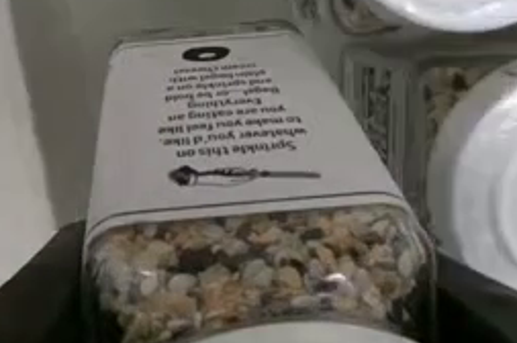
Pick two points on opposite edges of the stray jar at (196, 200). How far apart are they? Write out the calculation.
Physical size ~ 4.0 cm
Edges: (89, 218), (384, 170)
Apparent size = sqrt((384 - 89)**2 + (218 - 170)**2) = 299 px
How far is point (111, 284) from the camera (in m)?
0.077
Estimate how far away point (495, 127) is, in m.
0.112
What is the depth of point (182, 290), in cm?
7.5
